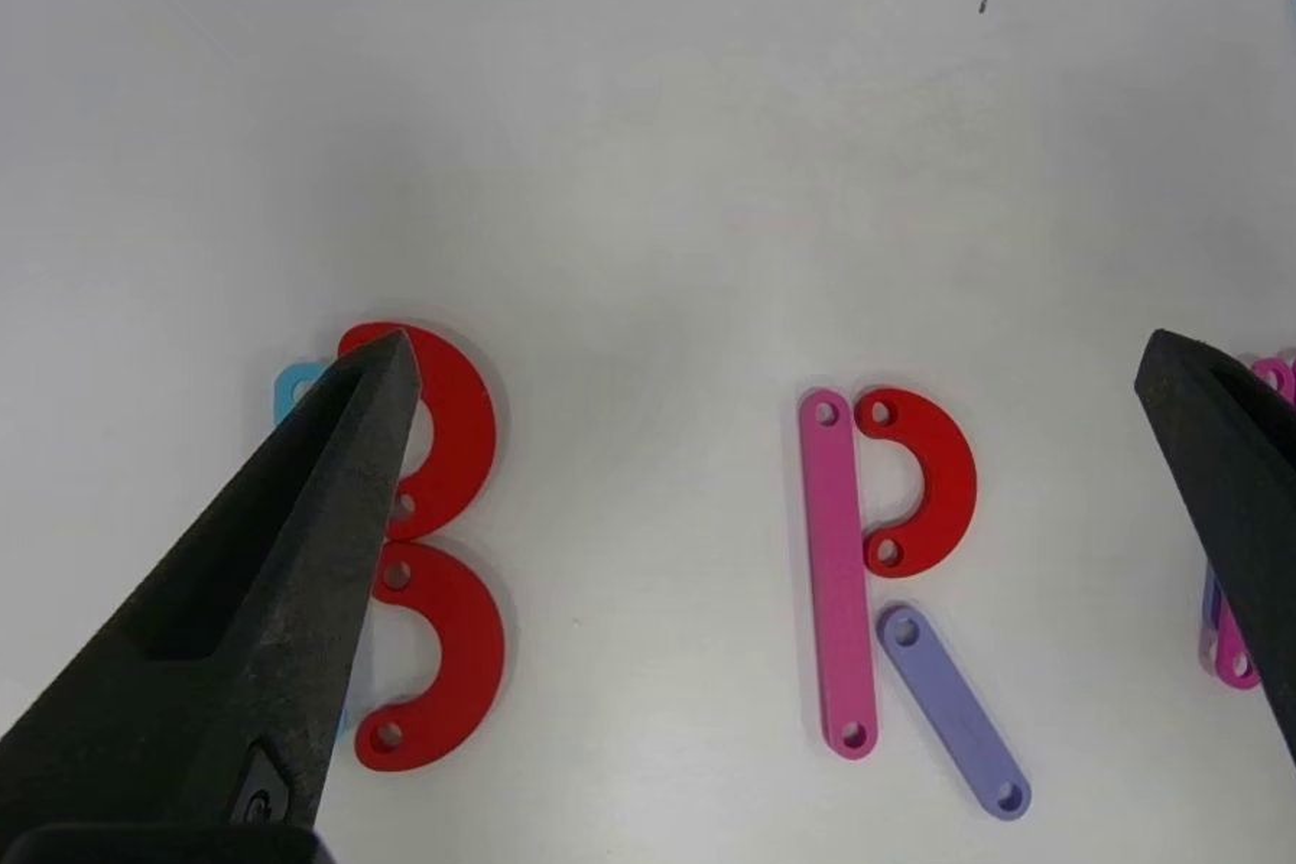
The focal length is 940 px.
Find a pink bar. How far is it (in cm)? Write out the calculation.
Position in the image: (828, 457)
Edges: (824, 390), (852, 759)
Size in pixels = sqrt((852 - 824)**2 + (759 - 390)**2) = 370 px
True size ~ 13.1 cm
Depth = focal length * true size / size in pixels = 940 * 13.1 / 370 = 33.3 cm
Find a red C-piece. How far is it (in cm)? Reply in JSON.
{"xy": [912, 543], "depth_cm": 34.0}
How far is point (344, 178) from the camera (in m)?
0.322
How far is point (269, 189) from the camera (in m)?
0.317
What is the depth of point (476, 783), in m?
0.305
